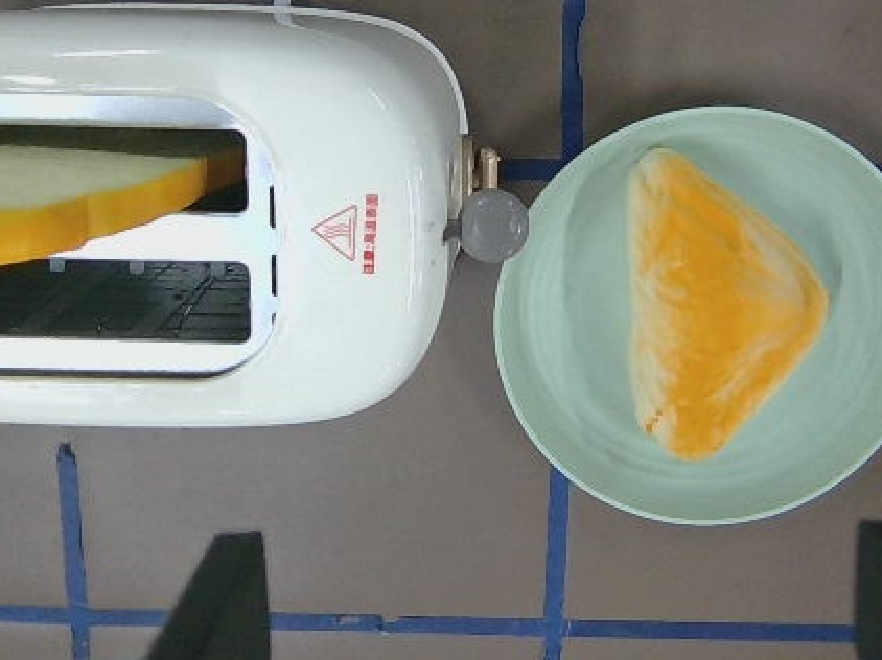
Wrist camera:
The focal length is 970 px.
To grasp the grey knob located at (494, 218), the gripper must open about 22 mm.
